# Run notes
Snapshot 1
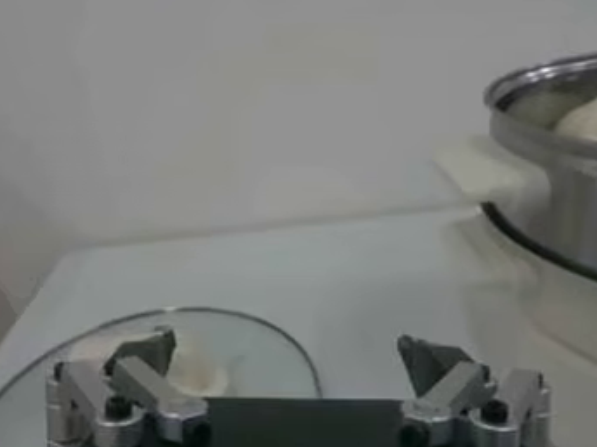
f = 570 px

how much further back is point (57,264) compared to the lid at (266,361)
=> 21.6 cm
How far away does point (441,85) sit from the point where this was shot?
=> 68.8 cm
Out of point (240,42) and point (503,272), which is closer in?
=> Point (503,272)
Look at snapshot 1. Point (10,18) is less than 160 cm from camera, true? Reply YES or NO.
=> YES
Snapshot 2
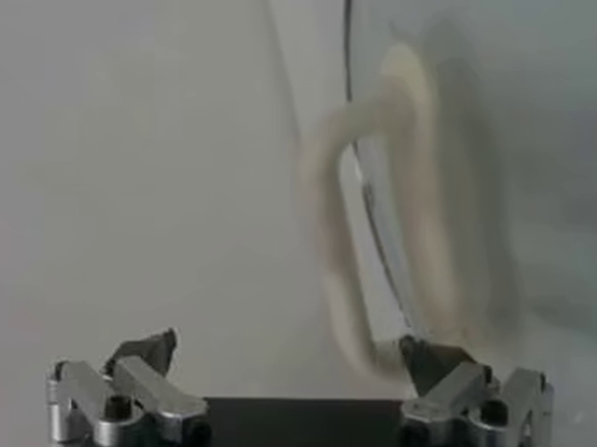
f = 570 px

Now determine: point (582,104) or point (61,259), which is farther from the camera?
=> Point (61,259)
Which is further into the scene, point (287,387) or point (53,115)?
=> Point (287,387)
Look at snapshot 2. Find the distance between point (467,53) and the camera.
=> 21.3 cm
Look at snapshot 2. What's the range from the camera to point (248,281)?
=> 57.6 cm
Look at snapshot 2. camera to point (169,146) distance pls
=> 52.7 cm
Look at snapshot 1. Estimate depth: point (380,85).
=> 68.9 cm
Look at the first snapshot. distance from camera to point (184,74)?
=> 68.5 cm
